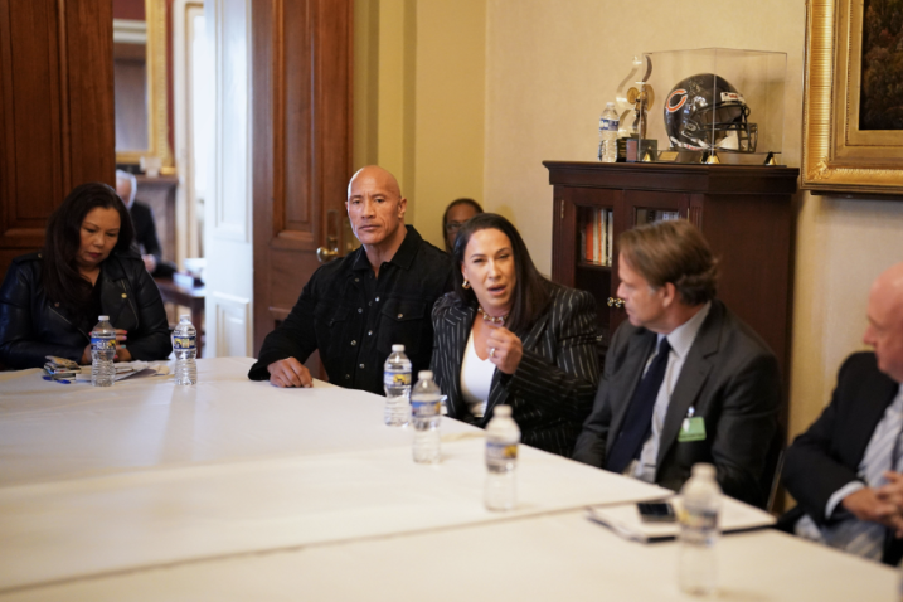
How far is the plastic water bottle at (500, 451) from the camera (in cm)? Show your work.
Edges: (503, 404), (501, 511)
Actual size ≈ 22.0 cm
Apparent size = √((503 - 501)² + (511 - 404)²) = 107 px
Focal length ≈ 1010 px
Depth = focal length × actual size / apparent size = 1010 × 22.0 / 107 = 207.7 cm
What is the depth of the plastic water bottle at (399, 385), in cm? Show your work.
Edges: (397, 343), (397, 426)
Actual size ≈ 24.2 cm
Apparent size = 426 - 343 = 83 px
Depth = focal length × actual size / apparent size = 1010 × 24.2 / 83 = 294.5 cm
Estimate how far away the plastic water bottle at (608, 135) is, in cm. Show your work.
Edges: (611, 101), (605, 162)
Actual size ≈ 26.8 cm
Apparent size = √((611 - 605)² + (162 - 101)²) = 61 px
Depth = focal length × actual size / apparent size = 1010 × 26.8 / 61 = 443.7 cm
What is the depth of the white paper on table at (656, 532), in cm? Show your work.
Edges: (589, 511), (775, 523)
Actual size ≈ 36.8 cm
Apparent size = √((775 - 589)² + (523 - 511)²) = 186 px
Depth = focal length × actual size / apparent size = 1010 × 36.8 / 186 = 199.8 cm
